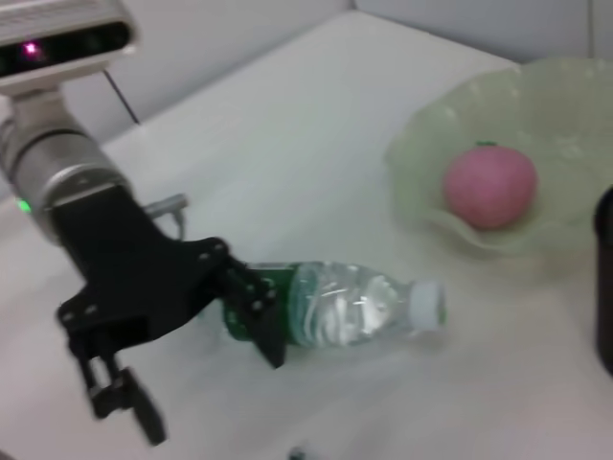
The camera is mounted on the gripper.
[INFO] measured depth of the surface at (348,39): 0.789 metres
[INFO] measured depth of the surface at (572,101): 0.480 metres
[INFO] measured depth of the surface at (309,51): 0.802 metres
[INFO] measured depth of the surface at (502,51): 0.639 metres
[INFO] measured depth of the surface at (124,248): 0.318 metres
[INFO] measured depth of the surface at (420,341): 0.399 metres
[INFO] lens-to-surface at (567,46) distance: 0.557 metres
